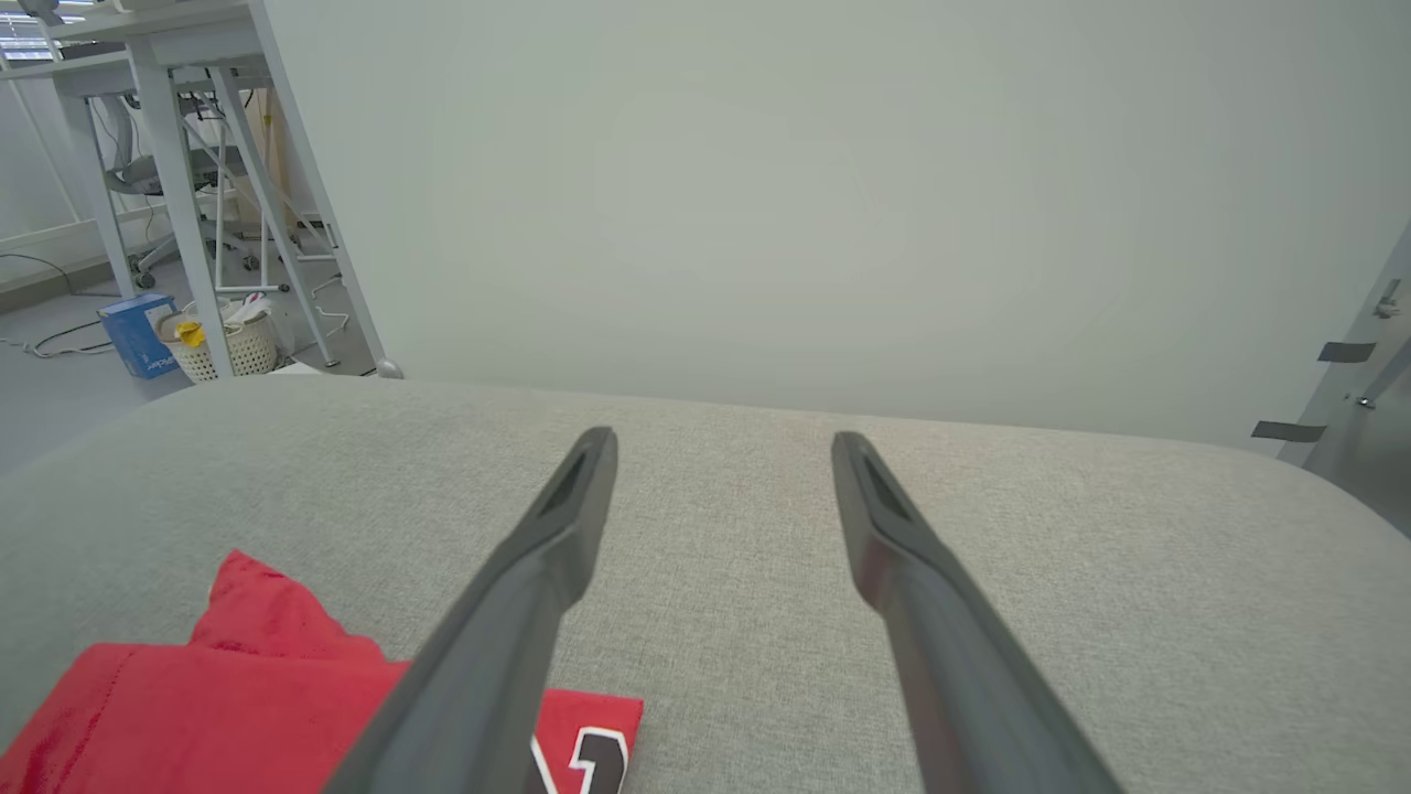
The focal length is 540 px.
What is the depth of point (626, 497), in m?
0.328
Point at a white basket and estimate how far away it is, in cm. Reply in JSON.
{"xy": [247, 334], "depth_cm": 123.8}
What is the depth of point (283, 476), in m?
0.363
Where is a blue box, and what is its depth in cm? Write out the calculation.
Position in the image: (129, 318)
Edge pixels: (133, 298), (158, 375)
Size in the image = sqrt((158 - 133)^2 + (375 - 298)^2) = 81 px
Actual size ≈ 19.6 cm
Distance = focal length * actual size / size in the image = 540 * 19.6 / 81 = 130.7 cm
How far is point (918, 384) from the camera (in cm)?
57.7
